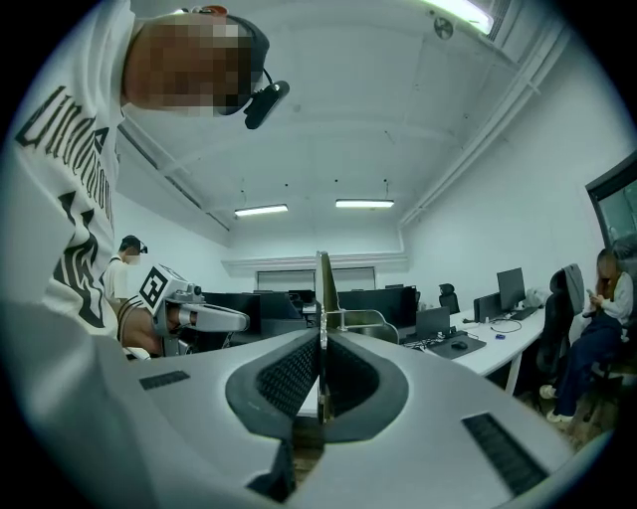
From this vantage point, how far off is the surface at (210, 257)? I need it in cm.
384 centimeters
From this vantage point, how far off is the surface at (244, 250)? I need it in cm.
473 centimeters
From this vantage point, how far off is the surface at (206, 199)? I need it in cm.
355 centimeters
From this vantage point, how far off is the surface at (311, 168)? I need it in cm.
292 centimeters
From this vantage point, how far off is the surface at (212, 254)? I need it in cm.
395 centimeters
